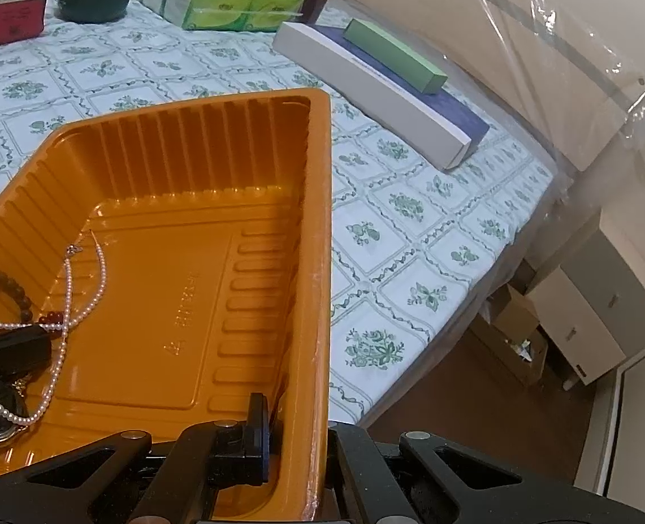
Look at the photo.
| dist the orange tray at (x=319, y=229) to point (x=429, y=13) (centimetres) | 160.4 |
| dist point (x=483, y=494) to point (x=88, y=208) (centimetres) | 31.2 |
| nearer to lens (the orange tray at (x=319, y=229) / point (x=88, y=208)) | orange tray at (x=319, y=229) |
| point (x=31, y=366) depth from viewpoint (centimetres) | 18.1 |
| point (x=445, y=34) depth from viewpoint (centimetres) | 137.4 |
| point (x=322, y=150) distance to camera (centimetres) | 19.0 |
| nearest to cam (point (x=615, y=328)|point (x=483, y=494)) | point (x=483, y=494) |
